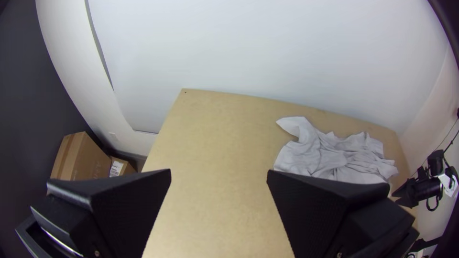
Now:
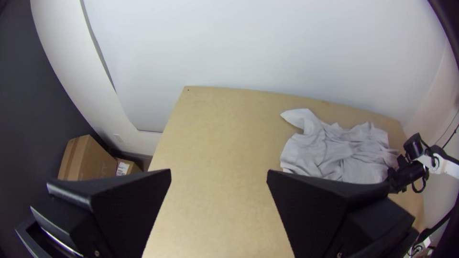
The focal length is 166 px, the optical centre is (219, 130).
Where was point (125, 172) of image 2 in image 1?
[118, 171]
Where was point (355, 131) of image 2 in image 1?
[350, 140]
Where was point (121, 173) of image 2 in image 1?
[115, 172]
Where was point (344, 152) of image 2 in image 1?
[338, 161]
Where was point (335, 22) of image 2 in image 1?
[335, 32]
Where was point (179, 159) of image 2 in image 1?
[173, 161]
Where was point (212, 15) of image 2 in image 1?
[213, 19]
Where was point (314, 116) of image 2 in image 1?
[310, 125]
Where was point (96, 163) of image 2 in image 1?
[90, 160]
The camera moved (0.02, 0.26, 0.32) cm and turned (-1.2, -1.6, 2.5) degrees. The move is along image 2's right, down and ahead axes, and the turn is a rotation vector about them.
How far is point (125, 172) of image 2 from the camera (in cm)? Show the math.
Match in image 1: (118, 171)
Lens distortion: too large to triangulate
Depth ≈ 113.2 cm
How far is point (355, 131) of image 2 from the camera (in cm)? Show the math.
Match in image 1: (350, 140)
Lens distortion: too large to triangulate
Depth ≈ 47.0 cm
